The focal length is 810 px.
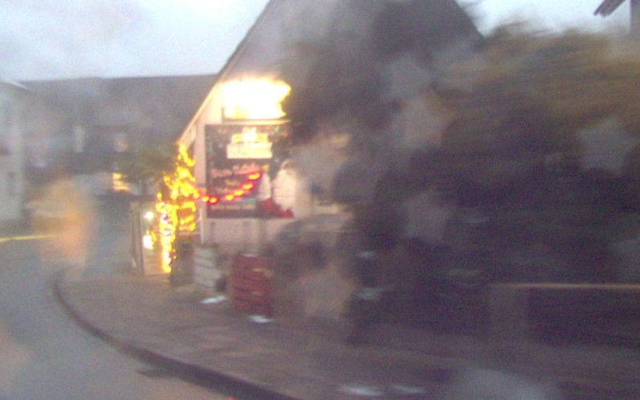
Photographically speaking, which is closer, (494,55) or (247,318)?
(494,55)

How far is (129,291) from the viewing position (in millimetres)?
14122

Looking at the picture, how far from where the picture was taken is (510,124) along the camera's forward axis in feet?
22.3

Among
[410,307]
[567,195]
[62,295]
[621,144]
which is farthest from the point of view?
[62,295]

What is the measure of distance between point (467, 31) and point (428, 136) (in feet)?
4.58

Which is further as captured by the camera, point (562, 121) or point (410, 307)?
point (410, 307)

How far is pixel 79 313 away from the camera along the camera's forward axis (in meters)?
12.1

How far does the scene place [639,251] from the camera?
252 inches

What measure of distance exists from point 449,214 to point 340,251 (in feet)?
11.5

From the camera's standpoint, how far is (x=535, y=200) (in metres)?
6.95

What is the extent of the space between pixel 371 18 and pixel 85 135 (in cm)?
5201

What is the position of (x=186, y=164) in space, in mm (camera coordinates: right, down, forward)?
(-2938, -769, 18003)

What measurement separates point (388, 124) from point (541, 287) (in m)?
2.07

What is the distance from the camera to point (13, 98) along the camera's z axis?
40.8 metres

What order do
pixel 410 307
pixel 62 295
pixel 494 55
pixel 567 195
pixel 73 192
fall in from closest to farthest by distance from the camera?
pixel 567 195
pixel 494 55
pixel 410 307
pixel 62 295
pixel 73 192

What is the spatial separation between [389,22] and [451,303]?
274 cm

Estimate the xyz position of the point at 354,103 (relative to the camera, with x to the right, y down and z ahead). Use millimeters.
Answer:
(339, -895, 7674)

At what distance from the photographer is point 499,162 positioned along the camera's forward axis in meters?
6.98

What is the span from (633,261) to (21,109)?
40.0m

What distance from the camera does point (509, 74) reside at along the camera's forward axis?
22.2ft

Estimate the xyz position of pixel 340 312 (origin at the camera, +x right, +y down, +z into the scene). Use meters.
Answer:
(0.25, 1.29, 9.49)

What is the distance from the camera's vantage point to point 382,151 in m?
7.68

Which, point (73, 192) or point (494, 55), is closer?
point (494, 55)
